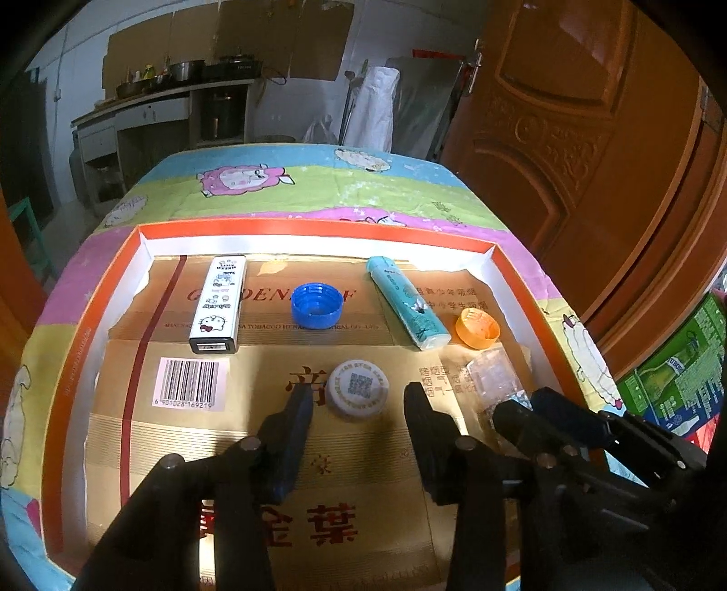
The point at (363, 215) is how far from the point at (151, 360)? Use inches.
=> 9.0 in
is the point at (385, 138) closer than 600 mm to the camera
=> no
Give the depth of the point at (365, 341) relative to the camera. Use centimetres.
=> 16.2 cm
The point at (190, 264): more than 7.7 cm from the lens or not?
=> yes
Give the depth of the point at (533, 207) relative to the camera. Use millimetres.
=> 557 mm
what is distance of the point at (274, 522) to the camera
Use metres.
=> 0.094 m
